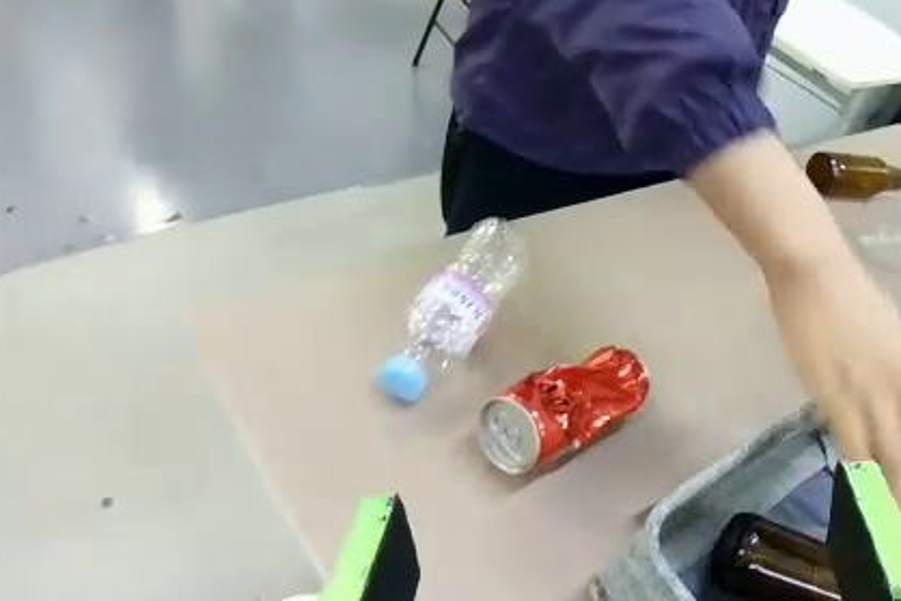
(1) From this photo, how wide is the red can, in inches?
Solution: About 2.4in.
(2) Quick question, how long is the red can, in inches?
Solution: About 5.2in.
